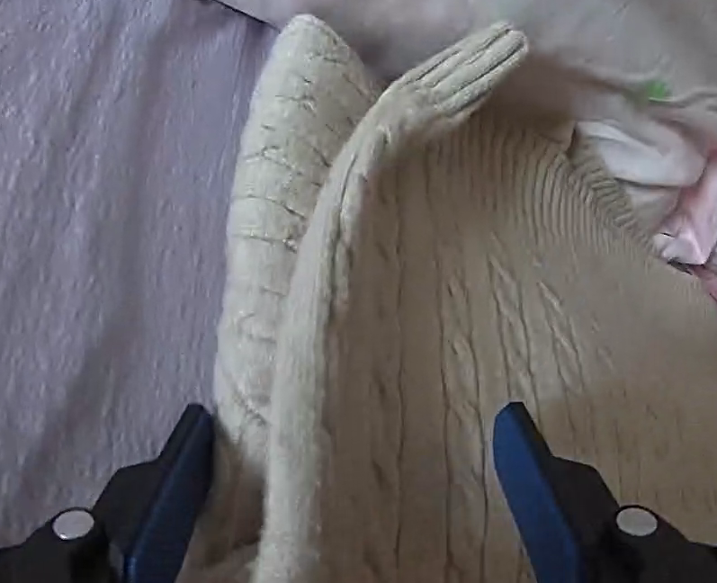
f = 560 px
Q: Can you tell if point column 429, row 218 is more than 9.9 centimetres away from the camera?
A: yes
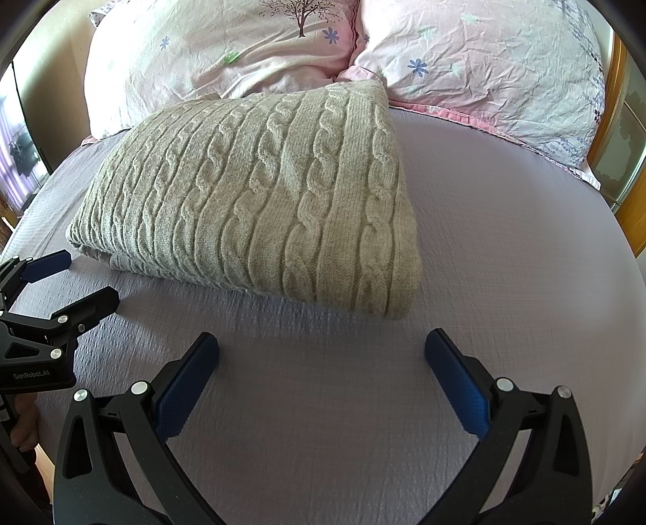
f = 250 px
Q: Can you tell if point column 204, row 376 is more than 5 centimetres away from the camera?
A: yes
